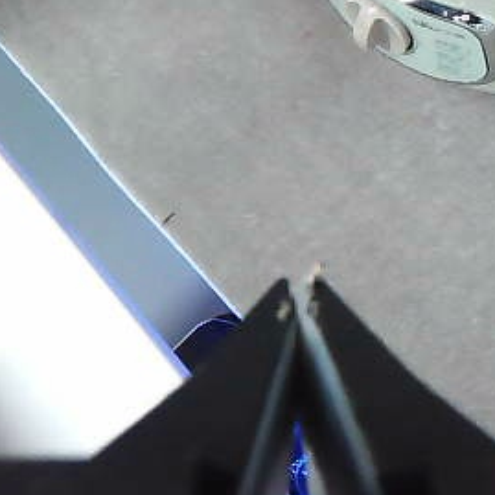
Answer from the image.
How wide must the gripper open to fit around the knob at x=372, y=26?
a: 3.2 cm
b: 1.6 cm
a
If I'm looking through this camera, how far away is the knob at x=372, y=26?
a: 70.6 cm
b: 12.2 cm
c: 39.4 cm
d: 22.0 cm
c
